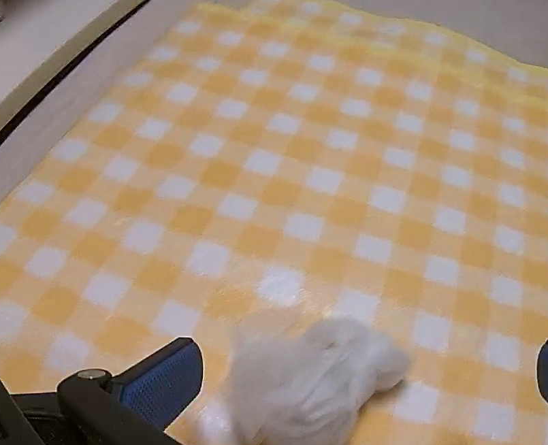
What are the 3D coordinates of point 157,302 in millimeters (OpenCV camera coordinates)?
(-59, 39, 246)

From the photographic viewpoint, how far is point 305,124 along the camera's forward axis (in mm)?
340

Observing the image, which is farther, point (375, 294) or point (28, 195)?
point (28, 195)

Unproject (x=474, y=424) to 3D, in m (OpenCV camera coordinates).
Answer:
(0.091, 0.096, 0.211)

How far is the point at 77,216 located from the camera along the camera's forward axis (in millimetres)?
277

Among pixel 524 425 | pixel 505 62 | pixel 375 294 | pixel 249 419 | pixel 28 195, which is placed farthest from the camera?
pixel 505 62

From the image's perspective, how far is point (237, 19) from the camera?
420 mm

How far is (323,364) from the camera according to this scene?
0.182m

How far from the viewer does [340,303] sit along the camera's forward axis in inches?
9.94

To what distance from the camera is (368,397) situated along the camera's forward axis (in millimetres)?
200

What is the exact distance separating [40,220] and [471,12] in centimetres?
45.7

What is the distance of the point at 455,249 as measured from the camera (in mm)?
279

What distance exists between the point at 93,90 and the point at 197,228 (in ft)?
0.516

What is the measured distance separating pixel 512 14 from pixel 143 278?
1.580 feet

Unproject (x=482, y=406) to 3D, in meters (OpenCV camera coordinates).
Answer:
(0.097, 0.090, 0.217)

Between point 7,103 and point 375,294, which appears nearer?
point 375,294

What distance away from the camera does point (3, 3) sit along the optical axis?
0.421 m

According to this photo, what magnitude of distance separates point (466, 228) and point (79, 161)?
24.4 cm

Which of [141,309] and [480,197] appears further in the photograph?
[480,197]

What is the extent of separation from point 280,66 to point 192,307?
0.703ft

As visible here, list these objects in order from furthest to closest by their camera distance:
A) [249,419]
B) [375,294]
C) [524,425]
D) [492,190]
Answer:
1. [492,190]
2. [375,294]
3. [524,425]
4. [249,419]

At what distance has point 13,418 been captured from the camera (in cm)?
7.8

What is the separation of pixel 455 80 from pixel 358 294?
22.5 cm
